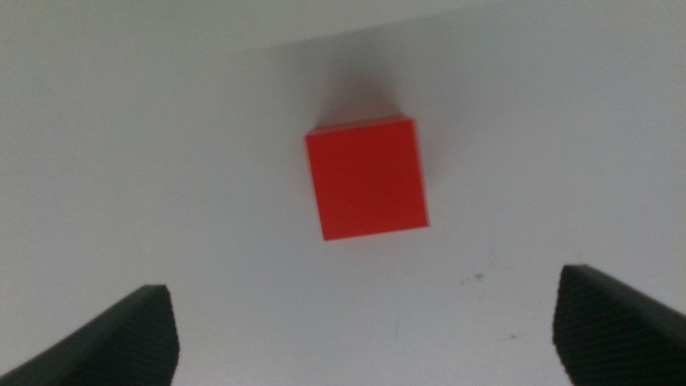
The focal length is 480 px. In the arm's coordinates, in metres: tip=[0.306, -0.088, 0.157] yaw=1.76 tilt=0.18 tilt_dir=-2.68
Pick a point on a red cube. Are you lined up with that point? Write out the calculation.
Red cube: pixel (366, 167)
Where the gripper would land: (365, 212)
Error right in the picture: about 0.002 m
Error up in the picture: about 0.020 m
Picture right, in the arm's axes = (cos(yaw), sin(yaw)) = (cos(1.76), sin(1.76)) = (-0.188, 0.982)
Picture up, in the arm's axes = (-sin(yaw), cos(yaw)) = (-0.982, -0.188)
Move = error right * picture right + error up * picture up = 0.002 * (-0.188, 0.982) + 0.020 * (-0.982, -0.188) = (-0.020, -0.002) m
New position = tip + move = (0.306, -0.088) + (-0.020, -0.002) = (0.286, -0.090) m
Distance to move = sqrt((-0.020)^2 + (-0.002)^2) = 0.02010 m
Lined up (within 0.02 m)? 0.02010 >= 0.02, so no
